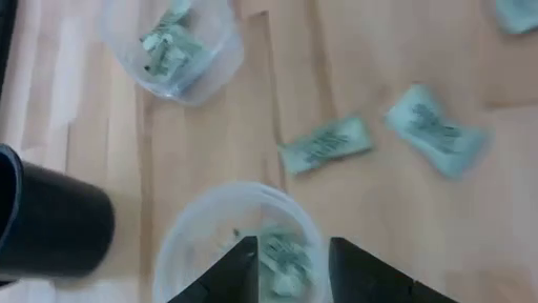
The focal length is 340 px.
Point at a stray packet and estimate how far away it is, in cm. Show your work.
Location: (451, 142)
Edges: (402, 98), (473, 161)
Apparent size = sqrt((473 - 402)^2 + (161 - 98)^2) = 95 px
Real size: about 5.9 cm
Depth = focal length * real size / apparent size = 340 * 5.9 / 95 = 21.1 cm
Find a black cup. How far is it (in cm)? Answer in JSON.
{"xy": [21, 221], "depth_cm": 22.0}
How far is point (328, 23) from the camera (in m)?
0.268
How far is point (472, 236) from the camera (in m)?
0.194
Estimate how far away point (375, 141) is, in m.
0.229
